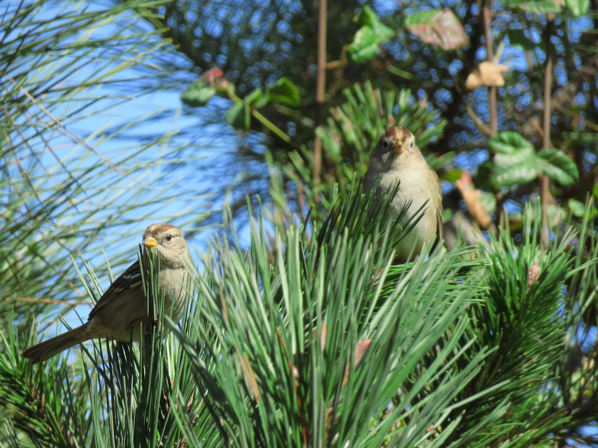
how long is the brown dried leaf at (439, 29)
Use a full sentence.
Physically, the brown dried leaf at (439, 29) is about 0.051m in length.
Please work out how wide the sparrow facing forward is. Use a full sentence.
Side to side, the width of the sparrow facing forward is about 0.062m.
Length of the straight line joining the brown dried leaf at (439, 29) and the perched sparrow at (130, 295)? Use a full sentence.
As the crow flies, the brown dried leaf at (439, 29) to the perched sparrow at (130, 295) is 0.321m.
I'm wondering whether the brown dried leaf at (439, 29) is less wide than 0.01m.
no
In the actual world, the sparrow facing forward at (411, 187) is how far from the brown stem at (547, 131)? Use a full sentence.
The estimated distance from the brown stem at (547, 131) to the sparrow facing forward at (411, 187) is 0.132m.
